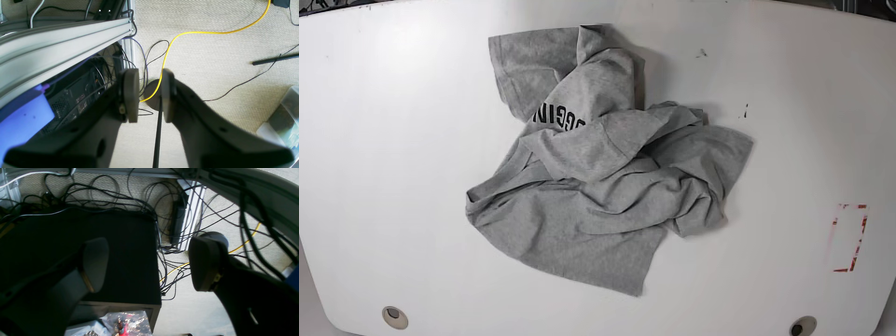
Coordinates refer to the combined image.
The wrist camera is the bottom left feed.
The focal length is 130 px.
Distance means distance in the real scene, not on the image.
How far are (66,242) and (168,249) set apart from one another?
495mm

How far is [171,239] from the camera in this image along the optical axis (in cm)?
67.8

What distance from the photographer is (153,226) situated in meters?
0.517

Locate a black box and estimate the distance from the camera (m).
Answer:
(121, 256), 0.354 m

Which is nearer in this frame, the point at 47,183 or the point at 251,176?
the point at 251,176

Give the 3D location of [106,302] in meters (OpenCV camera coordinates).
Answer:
(-0.089, 0.096, 0.248)

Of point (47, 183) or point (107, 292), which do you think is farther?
point (47, 183)

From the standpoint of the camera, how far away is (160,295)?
0.275 metres

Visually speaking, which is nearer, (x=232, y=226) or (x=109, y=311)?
(x=109, y=311)

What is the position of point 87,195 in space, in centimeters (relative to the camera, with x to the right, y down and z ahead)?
(-29.7, -26.6, 57.7)

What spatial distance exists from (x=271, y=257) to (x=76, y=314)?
1119mm

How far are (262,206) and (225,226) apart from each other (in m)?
0.597

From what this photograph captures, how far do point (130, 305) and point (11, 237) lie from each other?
0.421 metres

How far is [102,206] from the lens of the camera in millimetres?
603

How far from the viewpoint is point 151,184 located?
547 mm

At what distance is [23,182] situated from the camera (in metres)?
0.544

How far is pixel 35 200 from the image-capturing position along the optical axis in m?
0.585

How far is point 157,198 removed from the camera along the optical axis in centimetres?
58.2
